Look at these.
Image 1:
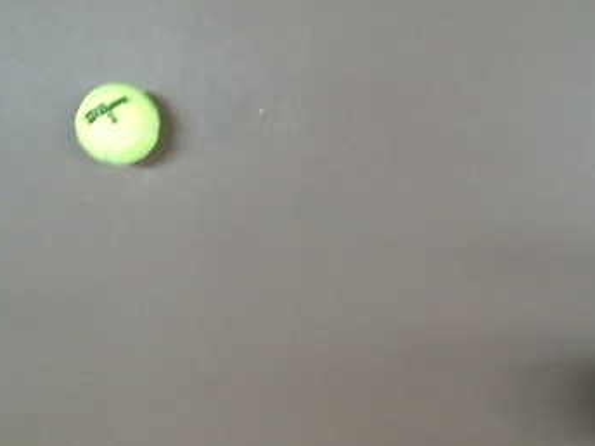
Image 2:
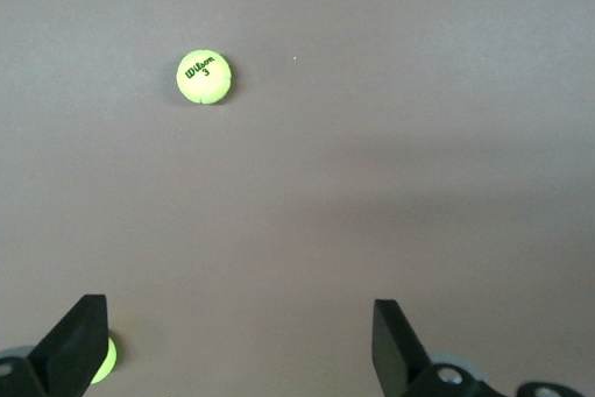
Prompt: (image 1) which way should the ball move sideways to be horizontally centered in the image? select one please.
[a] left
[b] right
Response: b

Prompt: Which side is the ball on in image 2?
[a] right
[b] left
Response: b

